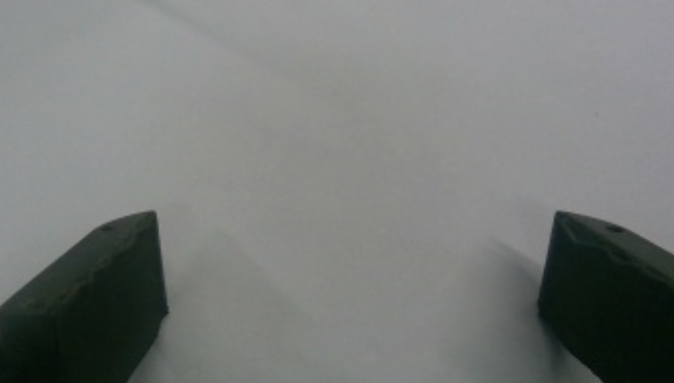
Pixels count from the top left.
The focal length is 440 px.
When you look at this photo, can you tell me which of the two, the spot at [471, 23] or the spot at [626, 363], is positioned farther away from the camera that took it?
I'd go with the spot at [471, 23].
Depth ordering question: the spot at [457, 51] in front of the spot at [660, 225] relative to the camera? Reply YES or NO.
NO
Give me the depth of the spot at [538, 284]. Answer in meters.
Maybe 0.105 m.
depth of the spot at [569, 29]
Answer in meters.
Maybe 0.148 m.
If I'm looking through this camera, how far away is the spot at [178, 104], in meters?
Close to 0.126 m.
